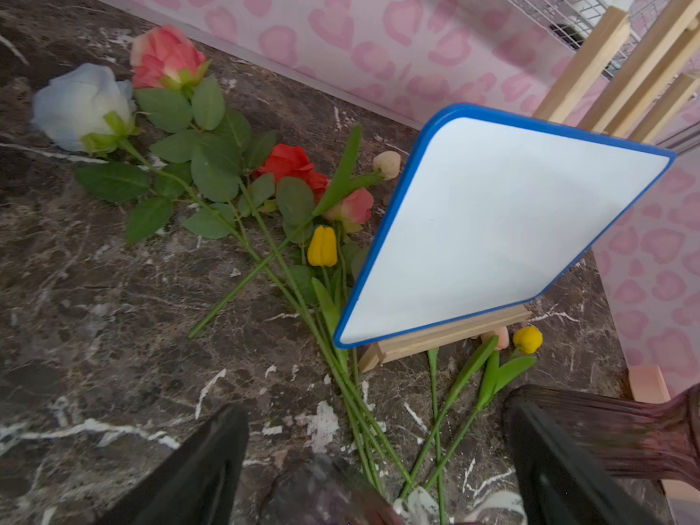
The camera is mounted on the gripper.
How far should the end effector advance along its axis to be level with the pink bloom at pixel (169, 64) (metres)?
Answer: 0.321
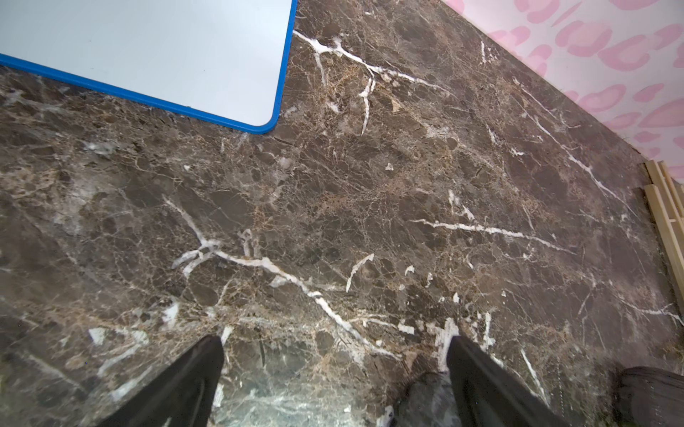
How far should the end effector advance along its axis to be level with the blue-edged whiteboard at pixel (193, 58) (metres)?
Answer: 0.177
